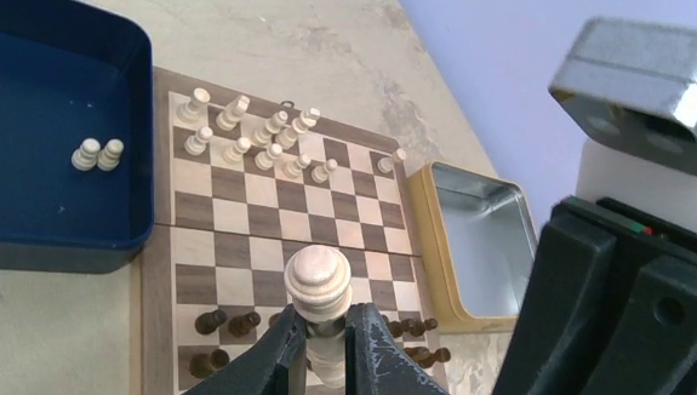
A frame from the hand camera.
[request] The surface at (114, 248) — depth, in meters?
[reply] Around 0.326 meters.
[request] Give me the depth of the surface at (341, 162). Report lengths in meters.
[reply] Maybe 0.532 meters.
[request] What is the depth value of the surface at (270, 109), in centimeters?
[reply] The surface at (270, 109) sits about 50.4 centimeters away.
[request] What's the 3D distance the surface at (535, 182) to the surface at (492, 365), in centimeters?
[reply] approx 32.4 centimeters
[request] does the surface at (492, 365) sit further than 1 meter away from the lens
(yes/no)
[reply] No.
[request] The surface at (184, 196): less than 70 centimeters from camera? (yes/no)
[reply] Yes.
